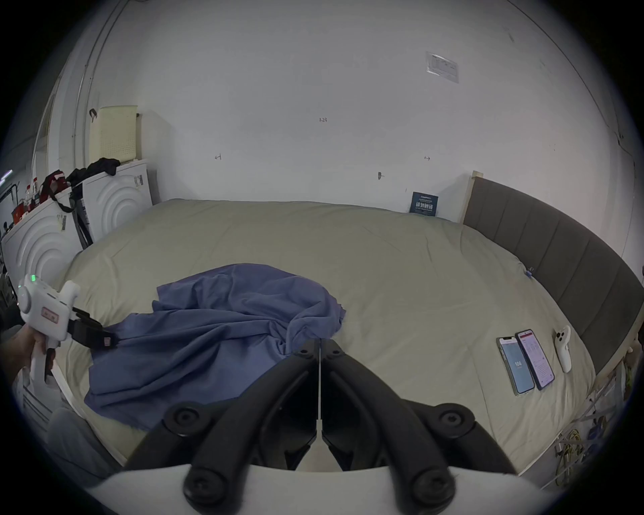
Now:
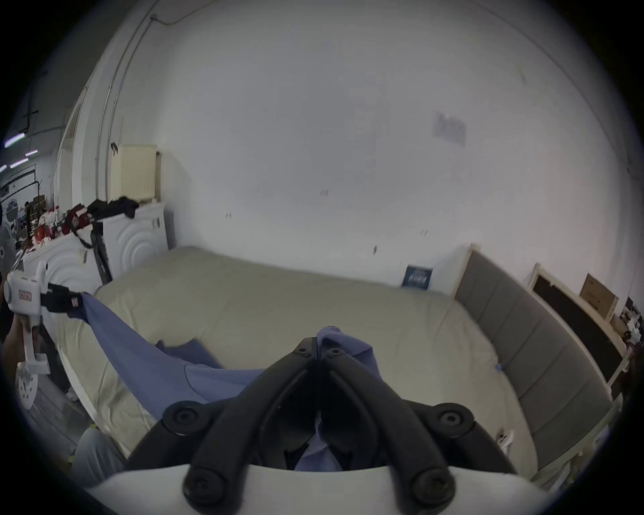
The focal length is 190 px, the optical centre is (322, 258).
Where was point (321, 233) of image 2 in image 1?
[321, 161]
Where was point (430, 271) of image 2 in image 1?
[435, 198]
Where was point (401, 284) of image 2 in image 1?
[409, 210]
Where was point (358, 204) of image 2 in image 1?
[358, 129]
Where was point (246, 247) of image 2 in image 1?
[238, 188]
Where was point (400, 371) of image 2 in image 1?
[440, 273]
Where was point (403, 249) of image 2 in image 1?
[406, 175]
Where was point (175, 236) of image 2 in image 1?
[160, 194]
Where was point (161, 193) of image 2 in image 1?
[142, 153]
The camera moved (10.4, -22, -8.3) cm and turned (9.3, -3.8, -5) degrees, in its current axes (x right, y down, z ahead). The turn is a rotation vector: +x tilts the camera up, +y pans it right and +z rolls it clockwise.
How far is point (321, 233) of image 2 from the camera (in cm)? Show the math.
Same point in image 1: (321, 161)
Lens distortion: too large to triangulate
Depth by eye ≈ 111.7 cm
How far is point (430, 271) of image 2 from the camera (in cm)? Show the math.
Same point in image 1: (435, 198)
Lens distortion: too large to triangulate
Depth by eye ≈ 107.9 cm
